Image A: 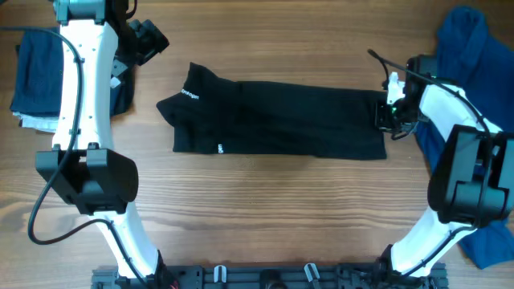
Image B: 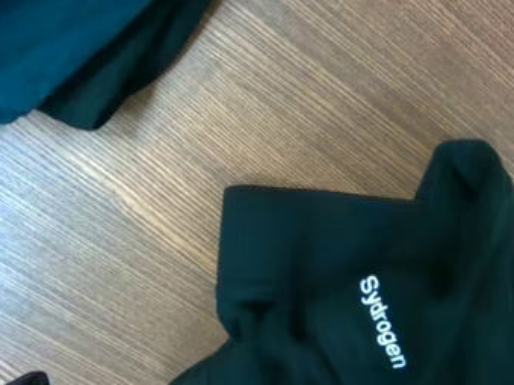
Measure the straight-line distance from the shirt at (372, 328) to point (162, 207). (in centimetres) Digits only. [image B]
14.2
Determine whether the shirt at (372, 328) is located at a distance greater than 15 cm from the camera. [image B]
Yes
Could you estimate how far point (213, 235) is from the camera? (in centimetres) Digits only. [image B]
29.6
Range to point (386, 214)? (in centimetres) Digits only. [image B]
28.6
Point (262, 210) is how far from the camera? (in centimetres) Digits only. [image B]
28.6
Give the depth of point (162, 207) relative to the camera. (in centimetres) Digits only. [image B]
29.2
